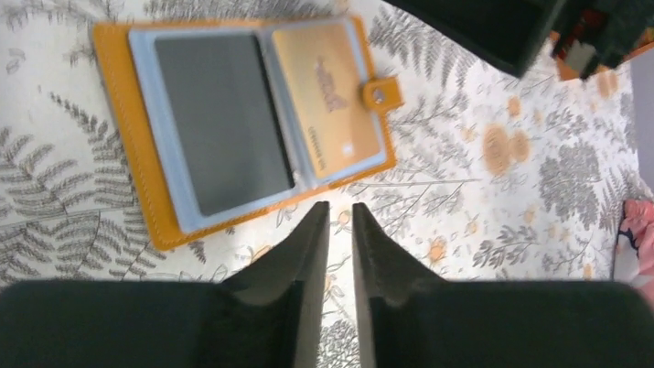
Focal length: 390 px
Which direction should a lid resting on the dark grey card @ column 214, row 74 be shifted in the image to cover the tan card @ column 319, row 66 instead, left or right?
right
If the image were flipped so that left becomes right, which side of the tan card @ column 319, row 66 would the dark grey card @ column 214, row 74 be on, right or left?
right
